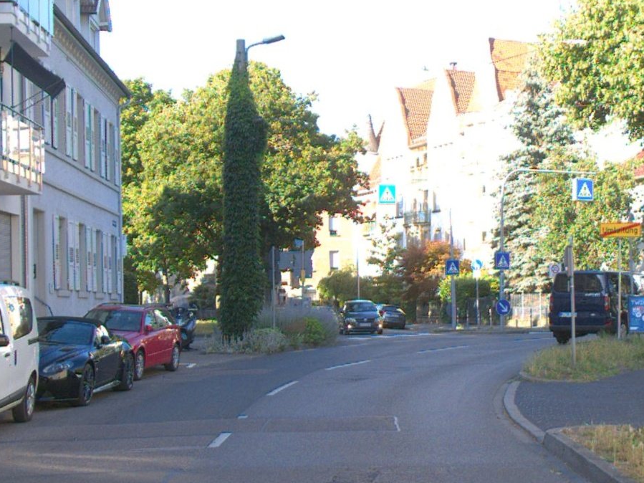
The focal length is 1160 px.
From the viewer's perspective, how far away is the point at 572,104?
109 feet

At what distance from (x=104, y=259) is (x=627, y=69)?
56.5ft

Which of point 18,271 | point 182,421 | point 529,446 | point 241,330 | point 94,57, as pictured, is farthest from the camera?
point 94,57

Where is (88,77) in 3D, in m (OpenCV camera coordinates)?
(-7.06, -4.71, 35.81)

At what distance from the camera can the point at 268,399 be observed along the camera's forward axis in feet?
59.2

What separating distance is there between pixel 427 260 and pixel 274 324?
44.7 m

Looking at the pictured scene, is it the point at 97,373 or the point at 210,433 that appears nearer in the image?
the point at 210,433

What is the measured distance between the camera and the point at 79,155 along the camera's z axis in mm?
34839

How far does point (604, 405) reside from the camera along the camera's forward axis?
53.4 ft

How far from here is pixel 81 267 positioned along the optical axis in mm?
34385

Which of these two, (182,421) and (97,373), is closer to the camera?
(182,421)

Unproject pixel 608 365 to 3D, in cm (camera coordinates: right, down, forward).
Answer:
(576, 236, 2291)

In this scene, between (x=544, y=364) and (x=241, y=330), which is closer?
(x=544, y=364)

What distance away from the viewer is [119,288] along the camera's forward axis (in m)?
39.9

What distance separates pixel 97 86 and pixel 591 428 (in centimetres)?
2748

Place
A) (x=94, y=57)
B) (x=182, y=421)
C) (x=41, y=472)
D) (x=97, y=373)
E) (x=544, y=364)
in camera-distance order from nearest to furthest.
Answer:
(x=41, y=472) < (x=182, y=421) < (x=97, y=373) < (x=544, y=364) < (x=94, y=57)

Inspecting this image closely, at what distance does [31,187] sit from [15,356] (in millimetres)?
10372

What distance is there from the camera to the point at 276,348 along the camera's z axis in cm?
3197

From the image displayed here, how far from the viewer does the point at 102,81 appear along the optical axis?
37.5 m

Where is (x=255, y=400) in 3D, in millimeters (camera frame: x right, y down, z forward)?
(-1051, 2383, 18199)

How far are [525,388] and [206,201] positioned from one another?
3710cm

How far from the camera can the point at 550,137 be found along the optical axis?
63646 millimetres

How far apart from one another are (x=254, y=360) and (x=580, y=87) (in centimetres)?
1136
